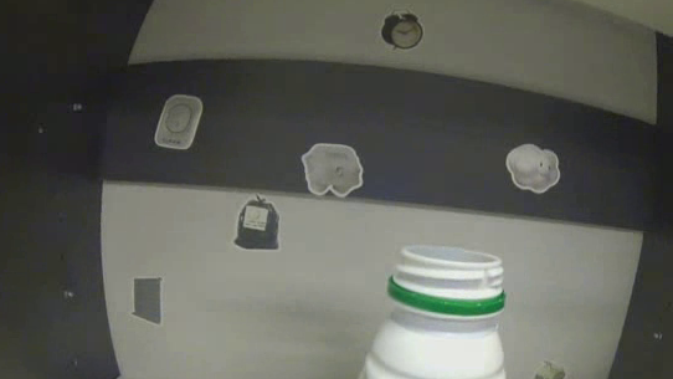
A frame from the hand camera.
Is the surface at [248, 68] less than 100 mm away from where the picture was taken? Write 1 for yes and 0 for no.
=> 0
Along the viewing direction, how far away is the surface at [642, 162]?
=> 11.1 in
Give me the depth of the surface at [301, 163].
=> 11.9 in
